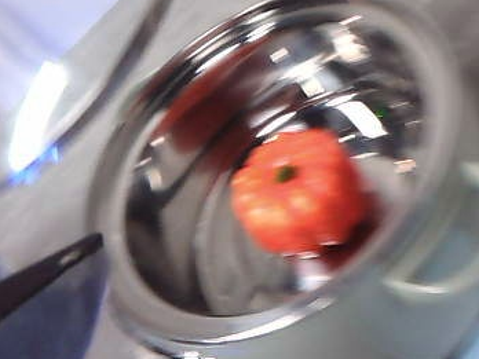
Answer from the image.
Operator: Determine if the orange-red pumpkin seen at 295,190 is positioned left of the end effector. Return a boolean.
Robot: true
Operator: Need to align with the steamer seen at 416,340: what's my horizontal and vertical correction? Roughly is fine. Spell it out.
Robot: five centimetres to the right and fourteen centimetres down
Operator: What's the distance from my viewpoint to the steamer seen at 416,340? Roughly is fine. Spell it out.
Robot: thirty-two centimetres
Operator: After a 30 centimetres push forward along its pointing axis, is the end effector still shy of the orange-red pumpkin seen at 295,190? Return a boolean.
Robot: false
